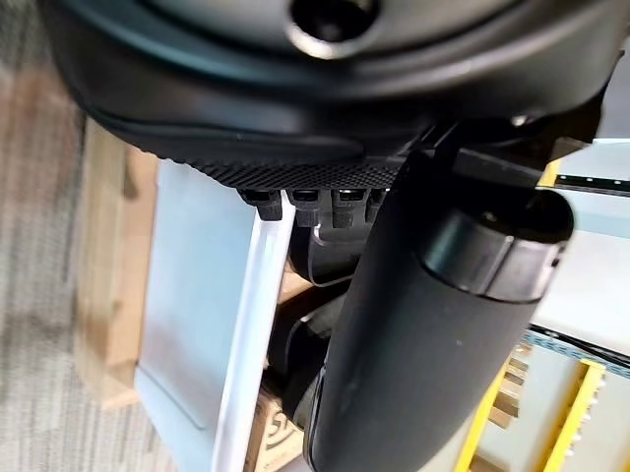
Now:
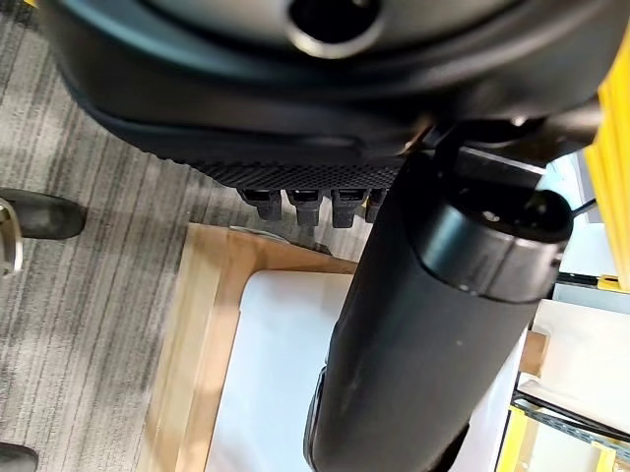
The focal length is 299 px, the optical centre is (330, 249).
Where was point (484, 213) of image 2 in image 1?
on the gripper
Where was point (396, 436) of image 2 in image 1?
on the gripper
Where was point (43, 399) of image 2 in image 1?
out of view
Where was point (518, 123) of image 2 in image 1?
on the gripper
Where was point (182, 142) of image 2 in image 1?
on the gripper
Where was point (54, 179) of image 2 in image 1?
out of view
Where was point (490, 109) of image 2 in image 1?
on the gripper
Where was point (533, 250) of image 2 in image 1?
on the gripper
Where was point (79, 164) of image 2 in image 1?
out of view
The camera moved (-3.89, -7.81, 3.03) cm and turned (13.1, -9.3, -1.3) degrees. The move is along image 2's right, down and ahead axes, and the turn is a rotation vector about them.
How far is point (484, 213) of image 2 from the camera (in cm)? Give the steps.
Match in image 1: it moves with the camera, so can't triangulate
Depth ≈ 5.9 cm
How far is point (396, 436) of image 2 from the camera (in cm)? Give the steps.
Match in image 1: it moves with the camera, so can't triangulate
Depth ≈ 8.4 cm
